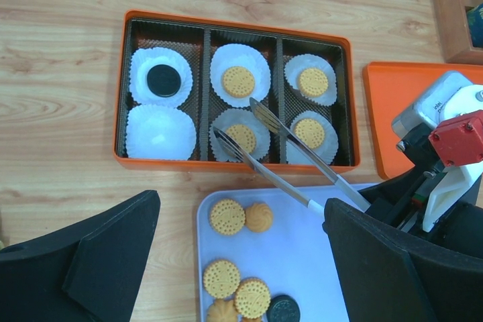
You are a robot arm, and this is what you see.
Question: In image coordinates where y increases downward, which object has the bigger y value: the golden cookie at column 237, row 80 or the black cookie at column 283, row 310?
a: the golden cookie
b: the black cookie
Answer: b: the black cookie

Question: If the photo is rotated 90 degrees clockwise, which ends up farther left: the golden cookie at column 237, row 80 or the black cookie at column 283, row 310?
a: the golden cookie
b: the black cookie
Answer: b: the black cookie

